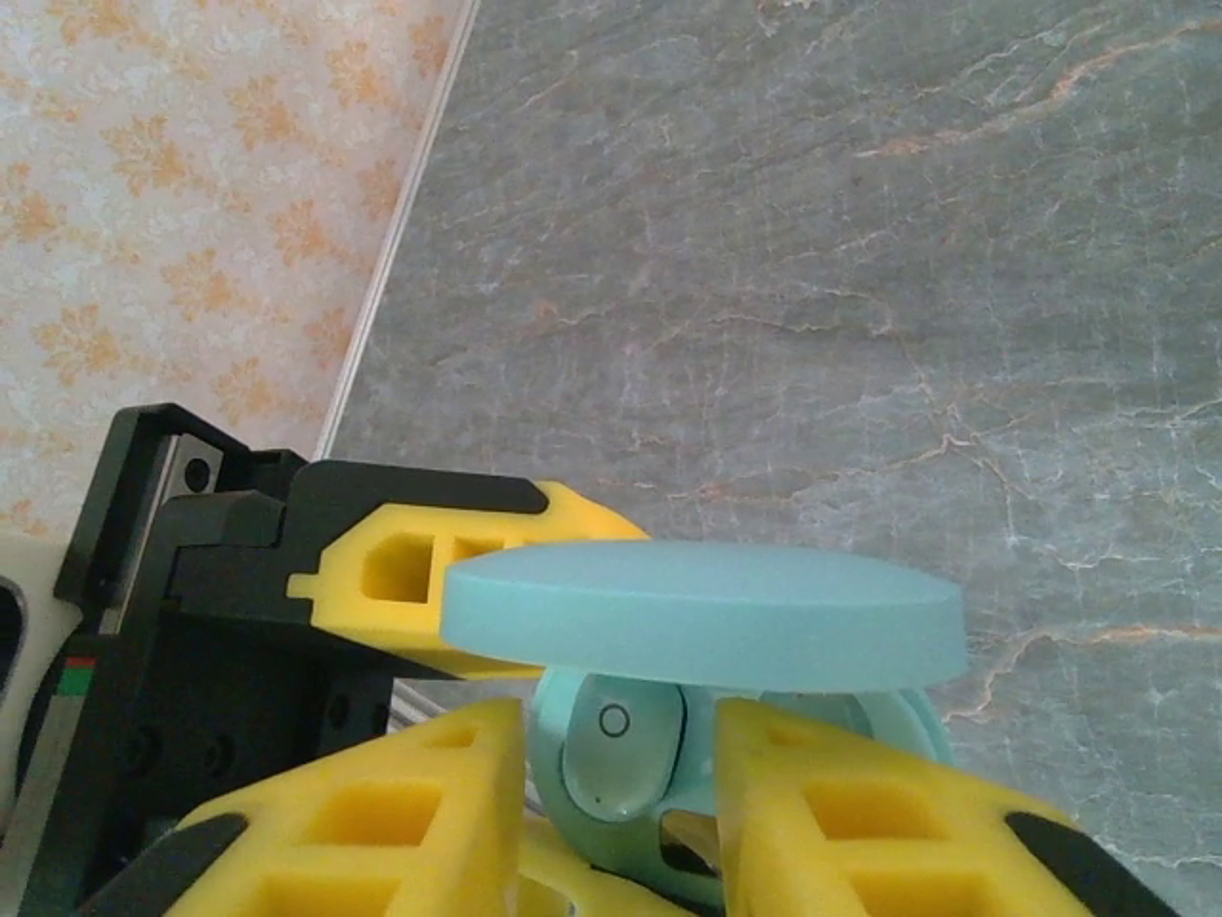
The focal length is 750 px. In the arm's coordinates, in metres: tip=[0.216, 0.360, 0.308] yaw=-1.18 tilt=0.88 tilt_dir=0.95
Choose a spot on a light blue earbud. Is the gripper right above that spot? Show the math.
Light blue earbud: at (613, 747)
Going straight down, the gripper lands at: (661, 726)
Error right in the picture ≈ -0.007 m
Error up in the picture ≈ -0.004 m
Picture right, in the arm's axes = (cos(yaw), sin(yaw)) = (cos(-1.18), sin(-1.18)) = (0.381, -0.925)
Picture up, in the arm's axes = (-sin(yaw), cos(yaw)) = (0.925, 0.381)
Move = error right · picture right + error up · picture up = -0.007 · (0.381, -0.925) + (-0.004) · (0.925, 0.381) = (-0.006, 0.005) m
New position = tip + move = (0.216, 0.360) + (-0.006, 0.005) = (0.210, 0.365) m
Length of the move = √((-0.006)² + 0.005²) = 0.008 m
Lined up (within 0.02 m)? 0.008 < 0.02, so yes
